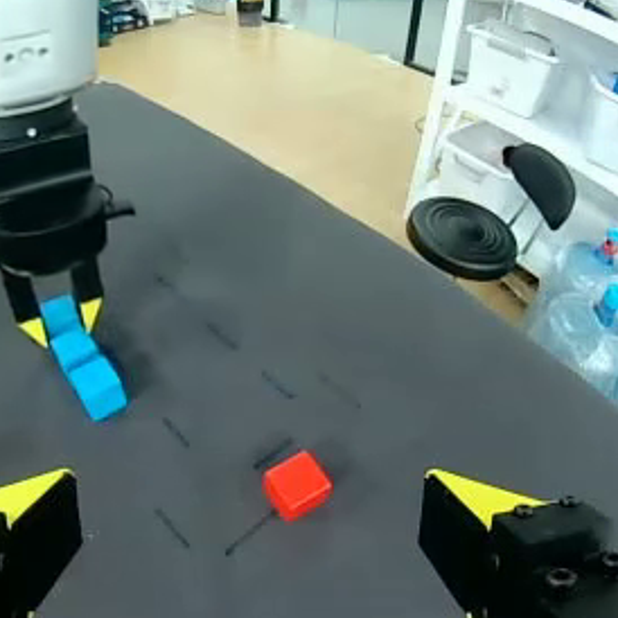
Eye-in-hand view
If the camera image is displayed rotated a half-turn, which side, left or right, would the blue cube at (95, 382) be on relative to the red cube at (294, 483)? -> right
If this photo were mirrored top-to-bottom, would the blue cube at (95, 382) appear on the right or left of the red cube at (294, 483)? -> left
